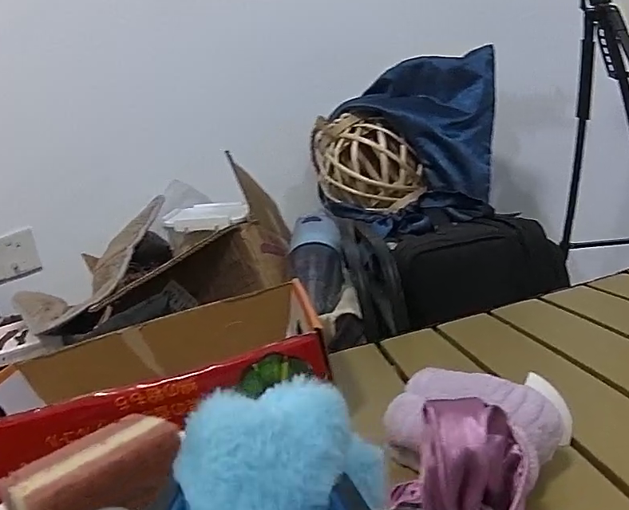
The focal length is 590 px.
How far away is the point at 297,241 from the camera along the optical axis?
0.786 meters

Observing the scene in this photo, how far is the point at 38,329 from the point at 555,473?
676 mm

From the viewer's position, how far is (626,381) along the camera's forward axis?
35.3 cm

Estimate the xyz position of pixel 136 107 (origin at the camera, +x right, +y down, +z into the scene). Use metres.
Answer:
(-0.346, -0.303, 1.123)

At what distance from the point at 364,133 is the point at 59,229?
62.9 cm

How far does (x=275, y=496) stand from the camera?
0.366 ft

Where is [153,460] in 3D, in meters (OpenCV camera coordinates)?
(-0.059, 0.075, 0.204)

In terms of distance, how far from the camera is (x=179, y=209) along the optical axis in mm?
850

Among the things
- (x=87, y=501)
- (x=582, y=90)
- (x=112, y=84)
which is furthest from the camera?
(x=112, y=84)

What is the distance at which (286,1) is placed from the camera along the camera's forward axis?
1.130 metres

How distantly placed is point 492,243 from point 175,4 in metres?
0.778

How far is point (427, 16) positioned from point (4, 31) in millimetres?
878

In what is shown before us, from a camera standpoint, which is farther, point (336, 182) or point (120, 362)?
point (336, 182)

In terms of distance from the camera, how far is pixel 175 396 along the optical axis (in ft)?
1.274

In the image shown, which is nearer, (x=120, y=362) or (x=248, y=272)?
(x=120, y=362)

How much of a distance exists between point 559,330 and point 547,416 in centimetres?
24.4

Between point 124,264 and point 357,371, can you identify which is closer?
point 357,371

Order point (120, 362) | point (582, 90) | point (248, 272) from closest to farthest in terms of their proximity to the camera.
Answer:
point (120, 362), point (248, 272), point (582, 90)

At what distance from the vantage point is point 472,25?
1.169m

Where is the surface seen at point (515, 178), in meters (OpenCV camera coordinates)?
(0.425, -0.171, 1.210)

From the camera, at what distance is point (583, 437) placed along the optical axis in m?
0.303

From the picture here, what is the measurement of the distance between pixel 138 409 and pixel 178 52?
90.7 centimetres

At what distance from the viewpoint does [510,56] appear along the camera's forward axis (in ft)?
3.884
